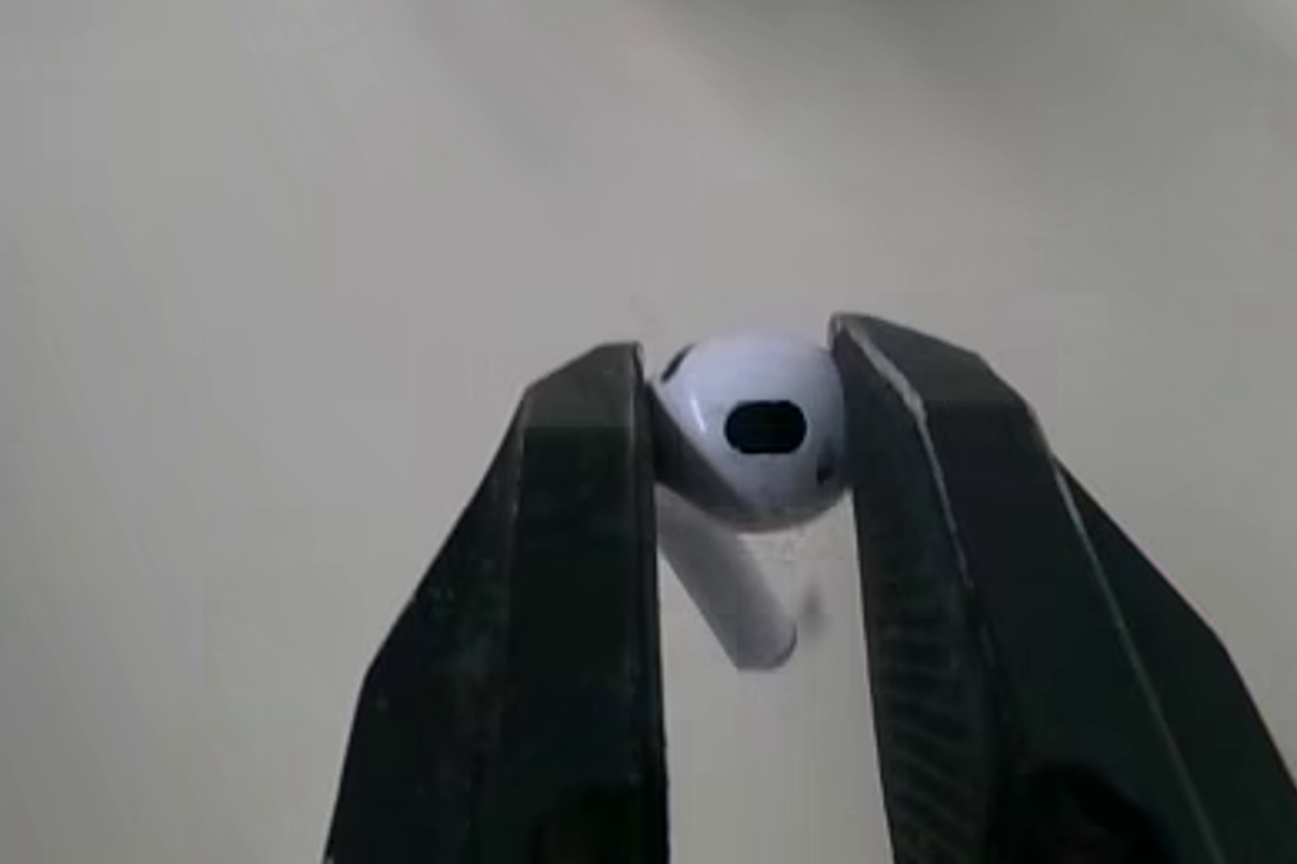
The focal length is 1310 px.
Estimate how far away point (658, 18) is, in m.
0.21
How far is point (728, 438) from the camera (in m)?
0.09
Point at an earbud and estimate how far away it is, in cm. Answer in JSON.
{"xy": [751, 405], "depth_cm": 9.4}
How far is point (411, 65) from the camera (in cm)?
21.5
